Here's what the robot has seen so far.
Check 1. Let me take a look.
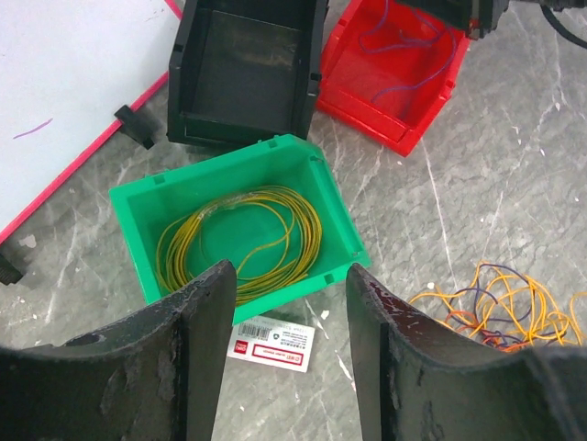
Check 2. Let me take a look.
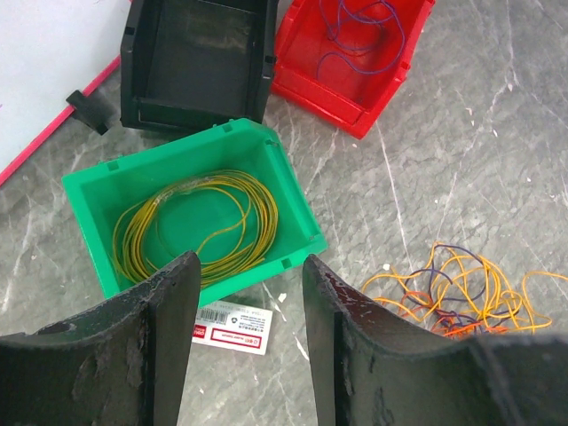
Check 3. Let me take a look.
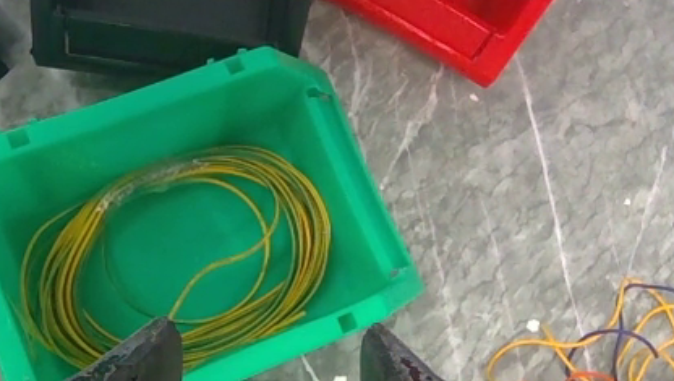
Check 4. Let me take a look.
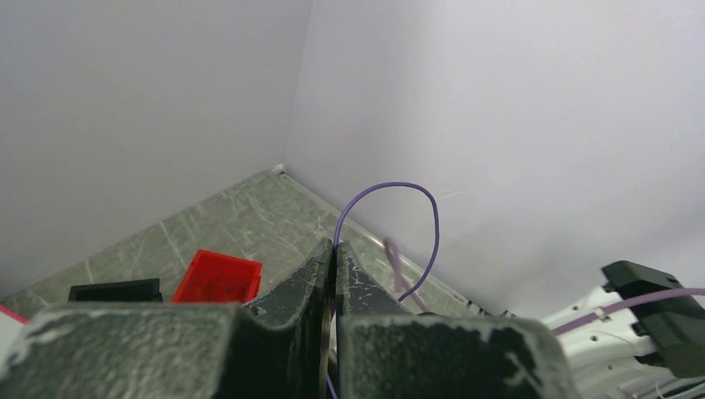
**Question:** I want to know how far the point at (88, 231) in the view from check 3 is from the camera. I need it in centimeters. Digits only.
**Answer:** 31.2

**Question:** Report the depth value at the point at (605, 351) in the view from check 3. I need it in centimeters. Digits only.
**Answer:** 38.3

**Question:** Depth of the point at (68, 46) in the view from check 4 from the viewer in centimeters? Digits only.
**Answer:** 46.7

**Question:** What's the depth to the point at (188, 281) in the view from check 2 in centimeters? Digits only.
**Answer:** 12.7

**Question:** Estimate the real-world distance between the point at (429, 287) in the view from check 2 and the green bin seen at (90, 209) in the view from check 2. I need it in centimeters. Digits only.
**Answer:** 31.8

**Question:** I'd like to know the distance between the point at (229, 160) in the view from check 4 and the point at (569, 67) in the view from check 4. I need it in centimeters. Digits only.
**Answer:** 70.8

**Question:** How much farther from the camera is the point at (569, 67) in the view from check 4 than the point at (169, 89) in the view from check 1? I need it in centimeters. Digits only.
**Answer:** 24.7

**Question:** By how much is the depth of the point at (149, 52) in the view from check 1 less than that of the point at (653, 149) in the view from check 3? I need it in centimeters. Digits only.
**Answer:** 9.1

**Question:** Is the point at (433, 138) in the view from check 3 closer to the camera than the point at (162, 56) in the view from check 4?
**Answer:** yep

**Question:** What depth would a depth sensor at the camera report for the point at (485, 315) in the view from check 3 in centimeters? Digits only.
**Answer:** 37.1

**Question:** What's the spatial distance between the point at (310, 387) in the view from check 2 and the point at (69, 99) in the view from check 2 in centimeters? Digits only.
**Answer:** 31.9

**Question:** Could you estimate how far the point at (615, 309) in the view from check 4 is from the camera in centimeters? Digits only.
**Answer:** 34.2

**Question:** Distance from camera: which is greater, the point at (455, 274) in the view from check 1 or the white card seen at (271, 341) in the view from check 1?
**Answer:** point at (455, 274) in the view from check 1

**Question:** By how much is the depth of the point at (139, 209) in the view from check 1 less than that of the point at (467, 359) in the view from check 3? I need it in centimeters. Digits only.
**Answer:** 6.2

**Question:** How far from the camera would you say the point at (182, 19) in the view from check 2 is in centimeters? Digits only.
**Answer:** 39.4

